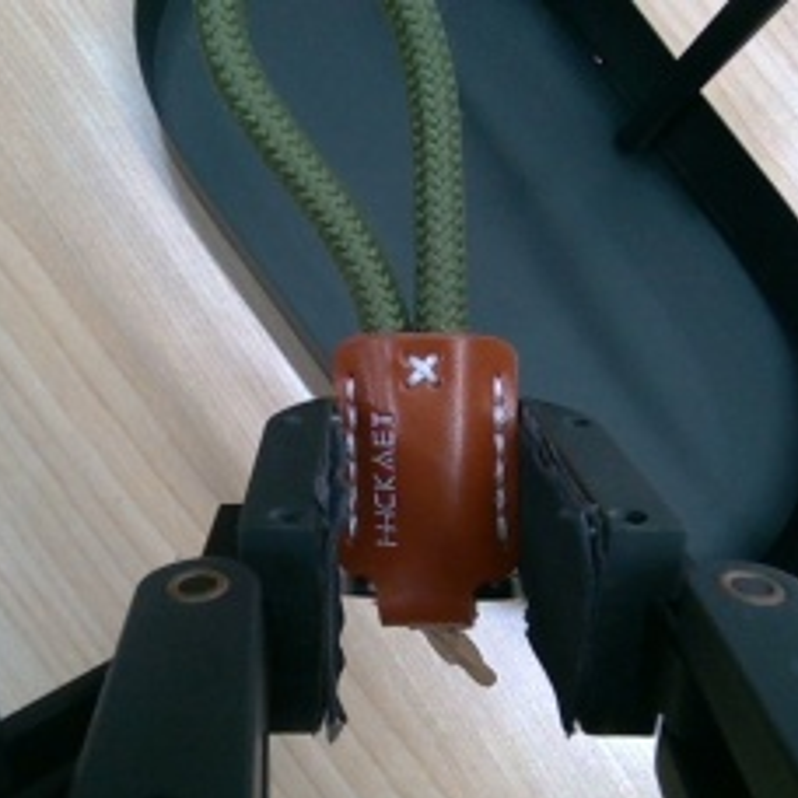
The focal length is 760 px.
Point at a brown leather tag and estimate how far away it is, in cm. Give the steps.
Pixel: (428, 386)
Opposite edges: (425, 334), (425, 624)
Apparent size = 624 - 334 = 290 px
Actual size ≈ 3.6 cm
Distance from the camera = focal length × actual size / apparent size = 760 × 3.6 / 290 = 9.4 cm
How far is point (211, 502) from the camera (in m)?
0.249
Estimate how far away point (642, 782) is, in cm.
25.2
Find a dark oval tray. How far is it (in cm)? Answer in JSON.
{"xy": [659, 288], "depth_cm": 27.2}
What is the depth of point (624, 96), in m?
0.279
